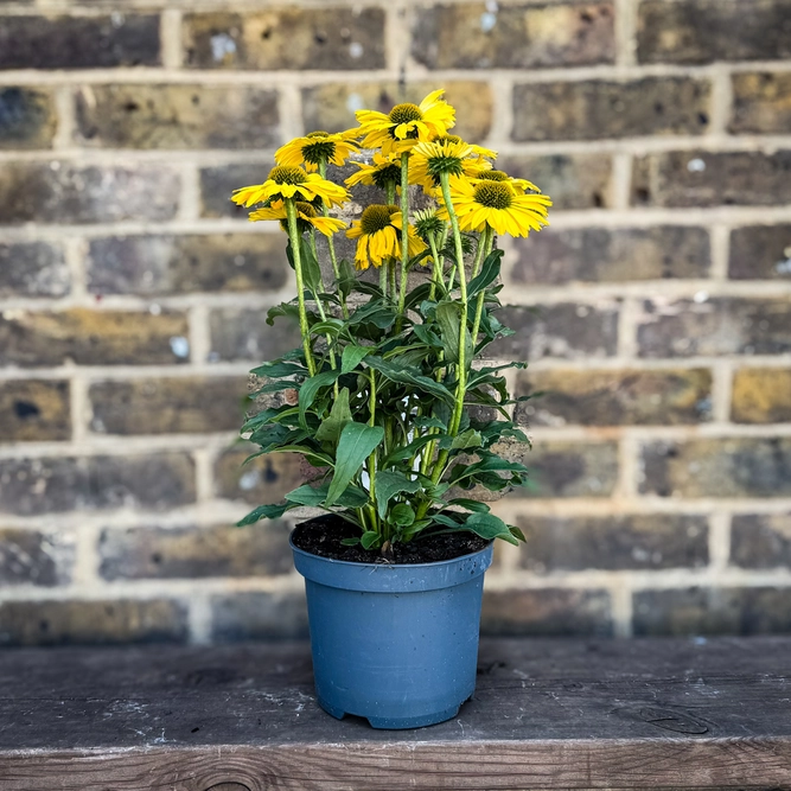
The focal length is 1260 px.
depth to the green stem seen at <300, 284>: 108.2 cm.
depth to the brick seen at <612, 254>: 139.2 cm.
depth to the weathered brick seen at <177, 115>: 137.6 cm.
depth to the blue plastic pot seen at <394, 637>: 110.4 cm.
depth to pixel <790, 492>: 141.3 cm.
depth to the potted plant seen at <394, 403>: 112.2 cm.
